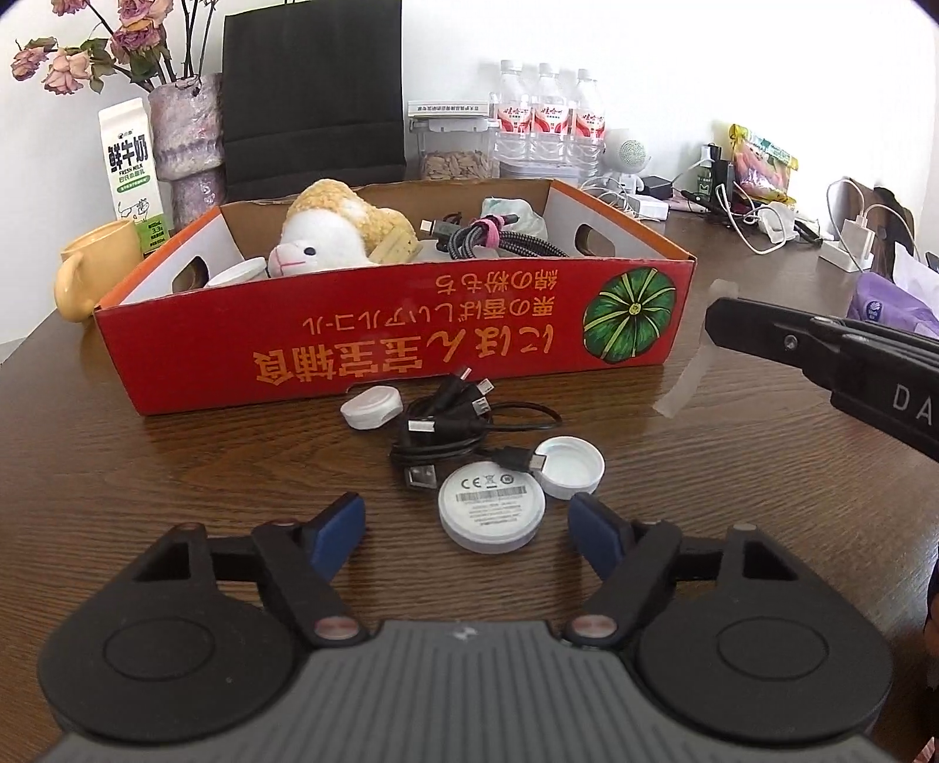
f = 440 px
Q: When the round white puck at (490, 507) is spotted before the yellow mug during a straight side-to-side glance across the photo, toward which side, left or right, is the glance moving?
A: left
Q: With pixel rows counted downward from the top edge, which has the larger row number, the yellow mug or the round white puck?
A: the round white puck
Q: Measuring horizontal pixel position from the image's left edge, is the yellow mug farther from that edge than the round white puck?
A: no
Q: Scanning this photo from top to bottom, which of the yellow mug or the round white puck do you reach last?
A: the round white puck
